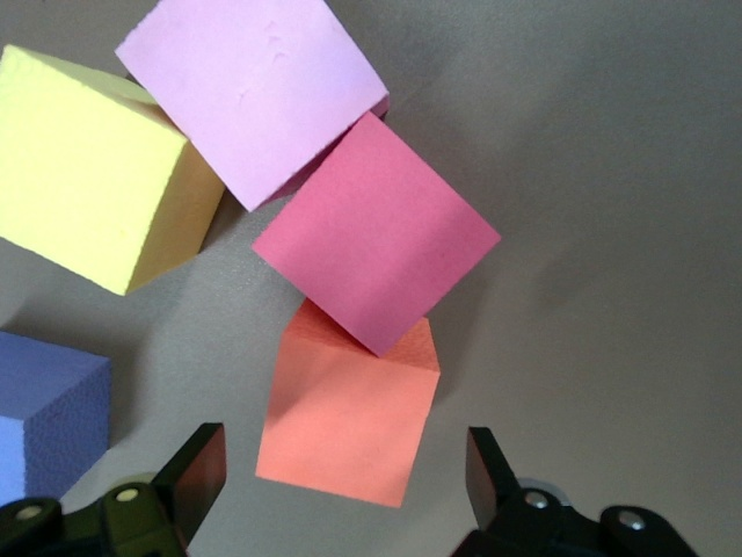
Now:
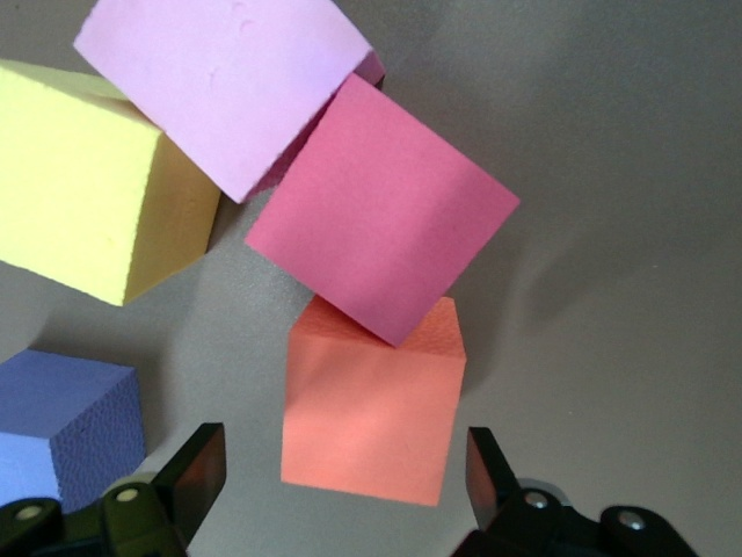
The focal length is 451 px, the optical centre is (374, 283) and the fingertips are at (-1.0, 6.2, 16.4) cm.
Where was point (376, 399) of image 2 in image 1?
[355, 404]
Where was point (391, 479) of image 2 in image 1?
[360, 480]
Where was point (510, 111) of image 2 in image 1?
[494, 157]
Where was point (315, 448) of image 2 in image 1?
[293, 448]
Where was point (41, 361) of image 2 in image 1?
[13, 344]
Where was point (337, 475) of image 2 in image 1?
[310, 474]
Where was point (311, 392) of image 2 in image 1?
[295, 395]
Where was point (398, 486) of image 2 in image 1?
[366, 487]
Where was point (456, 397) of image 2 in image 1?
[428, 406]
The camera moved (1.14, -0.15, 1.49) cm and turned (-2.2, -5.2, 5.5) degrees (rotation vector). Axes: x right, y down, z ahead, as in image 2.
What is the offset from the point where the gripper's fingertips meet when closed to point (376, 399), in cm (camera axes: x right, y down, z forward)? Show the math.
In image 1: (355, 404)
Lens distortion: small
Corrected for the turn = (355, 404) rotated by (2.2, 5.2, -5.5) degrees = (407, 385)
Parallax in x = 407 − 376 = 31 px
Pixels from centre = 407 − 374 = 33 px
Depth = (focal length × move right − pixels from centre × move ahead) ÷ parallax = (451 × 1.14 − 33 × 1.49) ÷ 31 = (514.14 − 49.17) ÷ 31 = 464.97 ÷ 31 = 15.0 cm
Right of the camera = (x − centre x) × depth ÷ focal length = (376 − 374) × 15.0 ÷ 451 = 0.1 cm
Down from the camera = (y − centre y) × depth ÷ focal length = (399 − 283) × 15.0 ÷ 451 = 3.9 cm
Offset = (right, down, depth) − fingertips = (0.1, 3.9, 15.0) − (-1.0, 6.2, 16.4) = (1.1, -2.3, -1.4) cm
Between the fingers? no
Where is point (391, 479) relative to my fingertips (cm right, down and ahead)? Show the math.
In image 1: (360, 480)
Lens distortion: small
Corrected for the turn = (360, 480) rotated by (2.2, 5.2, -5.5) degrees = (419, 459)
Parallax in x = 419 − 391 = 28 px
Pixels from centre = 419 − 374 = 45 px
Depth = (focal length × move right − pixels from centre × move ahead) ÷ parallax = (451 × 1.14 − 45 × 1.49) ÷ 28 = (514.14 − 67.05) ÷ 28 = 447.09 ÷ 28 = 16.0 cm
Right of the camera = (x − centre x) × depth ÷ focal length = (391 − 374) × 16.0 ÷ 451 = 0.6 cm
Down from the camera = (y − centre y) × depth ÷ focal length = (479 − 283) × 16.0 ÷ 451 = 7.0 cm
Offset = (right, down, depth) − fingertips = (0.6, 7.0, 16.0) − (-1.0, 6.2, 16.4) = (1.6, 0.8, -0.4) cm
Between the fingers? yes
